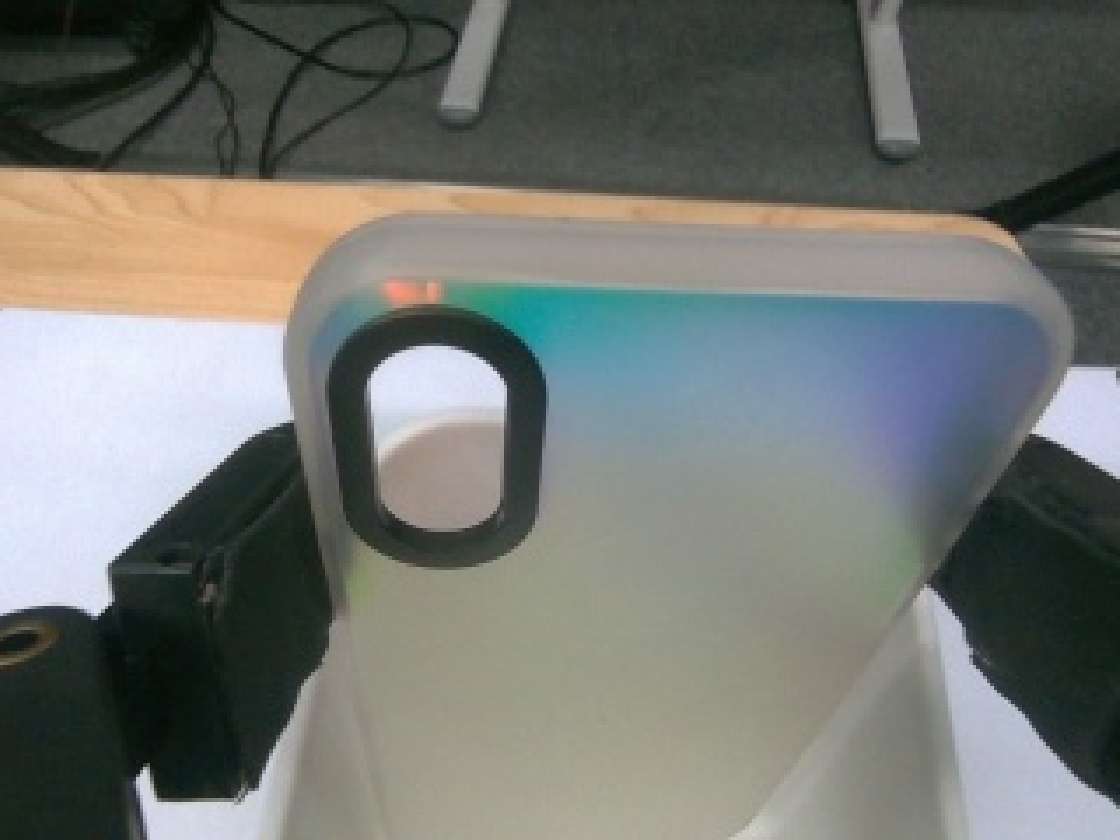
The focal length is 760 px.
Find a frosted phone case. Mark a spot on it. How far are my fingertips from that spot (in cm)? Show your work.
Where the fingertips would meet: at (621, 463), depth ≈ 11.2 cm
Frosted phone case: at (789, 393), depth ≈ 6.6 cm
Ahead = object depth - fingertip depth = 6.6 - 11.2 = -4.6 cm
Right of the fingertips ≈ 1.1 cm
Down from the fingertips ≈ -0.9 cm
Total distance = √(ahead² + right² + down²) = √((-4.6)² + 1.1² + (-0.9)²) = 4.8 cm
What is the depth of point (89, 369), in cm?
26.3
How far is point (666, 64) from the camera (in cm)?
145.7
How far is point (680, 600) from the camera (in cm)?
8.4
